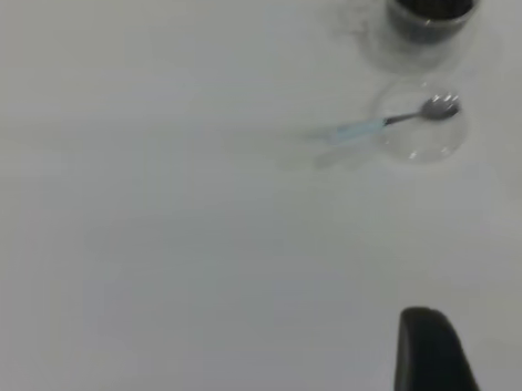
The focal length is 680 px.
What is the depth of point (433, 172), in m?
0.59
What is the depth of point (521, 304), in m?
0.54
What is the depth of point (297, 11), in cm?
67.0
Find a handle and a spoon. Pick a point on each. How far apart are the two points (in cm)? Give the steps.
Handle: at (344, 133), depth ≈ 60.8 cm
Spoon: at (440, 107), depth ≈ 62.2 cm
Gap in the image plane ≈ 9.2 cm
Depth gap = 62.2 − 60.8 = 1.4 cm
Distance = √(gap in the image plane² + depth gap²) = √(9.2² + 1.4²) = 9.3 cm
